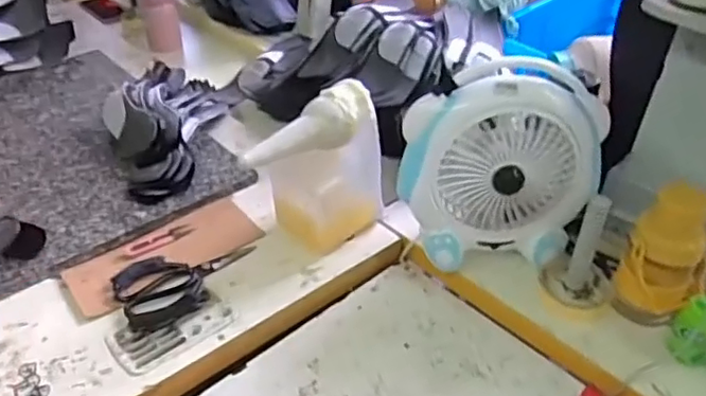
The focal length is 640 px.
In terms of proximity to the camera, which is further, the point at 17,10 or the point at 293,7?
the point at 293,7

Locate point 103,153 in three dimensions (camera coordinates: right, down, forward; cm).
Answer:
(-40.0, -7.2, 102.9)

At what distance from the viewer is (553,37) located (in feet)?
4.63

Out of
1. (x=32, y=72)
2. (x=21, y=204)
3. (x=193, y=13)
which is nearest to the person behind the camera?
(x=21, y=204)

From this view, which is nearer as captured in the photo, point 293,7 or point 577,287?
point 577,287

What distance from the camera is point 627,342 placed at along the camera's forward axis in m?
0.76

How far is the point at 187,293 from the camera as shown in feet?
2.63

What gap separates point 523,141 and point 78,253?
0.59 meters

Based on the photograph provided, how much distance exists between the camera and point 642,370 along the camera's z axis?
2.371 feet

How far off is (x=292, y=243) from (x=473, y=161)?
276mm

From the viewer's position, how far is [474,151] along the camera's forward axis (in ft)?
2.52

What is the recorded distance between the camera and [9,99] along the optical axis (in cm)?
115.2

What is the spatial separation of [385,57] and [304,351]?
1.623ft

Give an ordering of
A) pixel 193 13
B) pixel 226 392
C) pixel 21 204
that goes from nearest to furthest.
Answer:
pixel 226 392 < pixel 21 204 < pixel 193 13

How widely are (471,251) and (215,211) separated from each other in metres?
0.37

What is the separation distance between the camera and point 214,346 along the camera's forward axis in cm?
76.1

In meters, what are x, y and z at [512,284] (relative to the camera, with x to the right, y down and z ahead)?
(0.201, 0.109, 0.811)

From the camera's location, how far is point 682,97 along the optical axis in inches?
29.05

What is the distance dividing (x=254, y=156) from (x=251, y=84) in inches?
19.84

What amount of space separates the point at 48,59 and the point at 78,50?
10.1 cm

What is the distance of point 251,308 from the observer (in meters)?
0.80

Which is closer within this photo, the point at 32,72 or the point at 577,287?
the point at 577,287

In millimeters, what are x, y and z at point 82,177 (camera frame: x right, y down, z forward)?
(-412, -31, 978)
